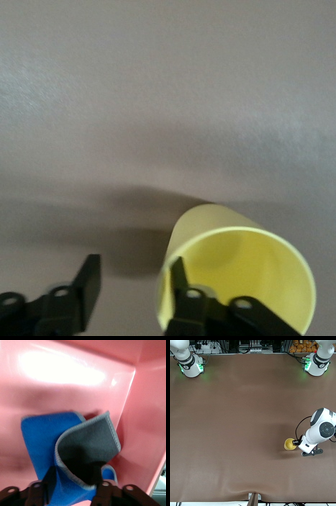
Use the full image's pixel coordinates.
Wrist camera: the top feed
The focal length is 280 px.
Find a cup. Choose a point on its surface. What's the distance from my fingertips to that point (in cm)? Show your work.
Where the fingertips would meet: pixel (134, 280), depth: about 16.4 cm
Cup: pixel (239, 266), depth: about 19.6 cm
Ahead = object depth - fingertip depth = 19.6 - 16.4 = 3.2 cm
Right of the fingertips: about 7.2 cm
Down from the fingertips: about 0.2 cm
Straight-line distance = sqrt(ahead^2 + right^2 + down^2) = sqrt(3.2^2 + 7.2^2 + 0.2^2) = 7.9 cm
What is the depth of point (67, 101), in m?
0.187
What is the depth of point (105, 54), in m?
0.183
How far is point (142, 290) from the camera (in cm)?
21.7
